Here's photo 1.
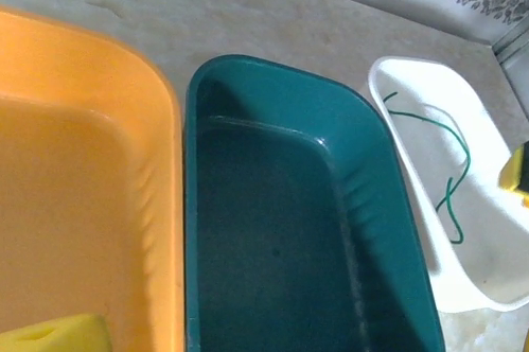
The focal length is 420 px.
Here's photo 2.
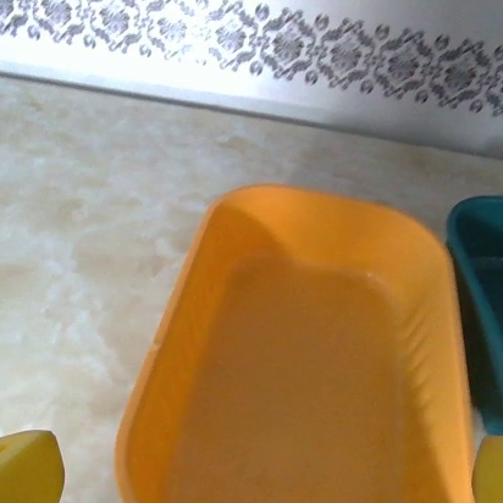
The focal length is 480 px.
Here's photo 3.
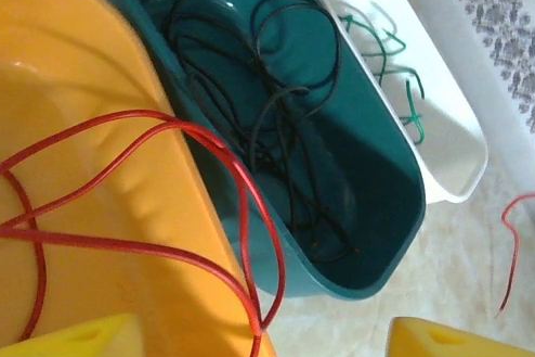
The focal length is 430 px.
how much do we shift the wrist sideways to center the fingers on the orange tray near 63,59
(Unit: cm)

10.3 centimeters to the left

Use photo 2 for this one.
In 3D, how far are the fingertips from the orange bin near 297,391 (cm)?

~21.7 centimeters

